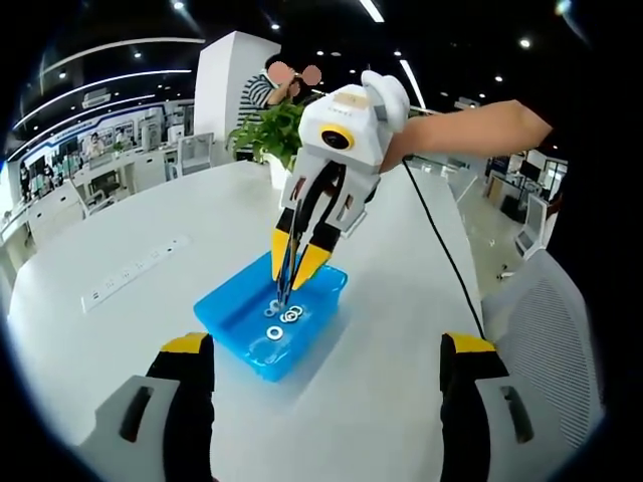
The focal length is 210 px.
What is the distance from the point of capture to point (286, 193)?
0.199m

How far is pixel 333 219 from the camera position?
0.190 metres

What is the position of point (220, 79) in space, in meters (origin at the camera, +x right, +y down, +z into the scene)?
(-1.538, -2.372, 2.132)

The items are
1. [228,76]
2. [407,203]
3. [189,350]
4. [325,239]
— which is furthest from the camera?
[228,76]

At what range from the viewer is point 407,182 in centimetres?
107.2

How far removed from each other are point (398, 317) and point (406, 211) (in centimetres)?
46.7

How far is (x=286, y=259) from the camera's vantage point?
193 mm

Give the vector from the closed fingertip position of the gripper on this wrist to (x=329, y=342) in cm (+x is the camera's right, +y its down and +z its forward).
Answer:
(0.0, 6.7, 12.9)

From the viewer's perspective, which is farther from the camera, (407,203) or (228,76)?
(228,76)

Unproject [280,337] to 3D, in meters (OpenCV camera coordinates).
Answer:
(-0.055, 0.117, 0.239)

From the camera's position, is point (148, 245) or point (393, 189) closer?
point (148, 245)

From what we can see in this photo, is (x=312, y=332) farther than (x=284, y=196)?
Yes

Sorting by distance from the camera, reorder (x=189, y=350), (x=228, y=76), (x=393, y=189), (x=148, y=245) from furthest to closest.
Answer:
(x=228, y=76)
(x=393, y=189)
(x=148, y=245)
(x=189, y=350)

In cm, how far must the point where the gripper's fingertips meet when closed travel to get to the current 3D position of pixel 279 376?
12.1

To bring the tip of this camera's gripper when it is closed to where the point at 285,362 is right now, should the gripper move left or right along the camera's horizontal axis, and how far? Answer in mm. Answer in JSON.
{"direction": "left", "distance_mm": 44}

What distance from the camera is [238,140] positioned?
53.7 centimetres

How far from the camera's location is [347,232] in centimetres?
19.1

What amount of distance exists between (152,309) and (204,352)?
0.261 metres

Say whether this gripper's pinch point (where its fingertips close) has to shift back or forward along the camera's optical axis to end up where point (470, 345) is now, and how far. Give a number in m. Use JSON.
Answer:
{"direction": "back", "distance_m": 0.041}

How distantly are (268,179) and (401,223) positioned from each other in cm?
54.8

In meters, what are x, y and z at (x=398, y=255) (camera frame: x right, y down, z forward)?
(0.153, 0.028, 0.431)

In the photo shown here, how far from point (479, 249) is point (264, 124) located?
8.650 ft

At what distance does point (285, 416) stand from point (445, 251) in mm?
480

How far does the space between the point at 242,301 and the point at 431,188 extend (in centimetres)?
111.6

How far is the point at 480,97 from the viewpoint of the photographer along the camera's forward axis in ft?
10.660

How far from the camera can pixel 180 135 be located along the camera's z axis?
2459mm

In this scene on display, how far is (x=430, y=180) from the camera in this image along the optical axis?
1.254 m
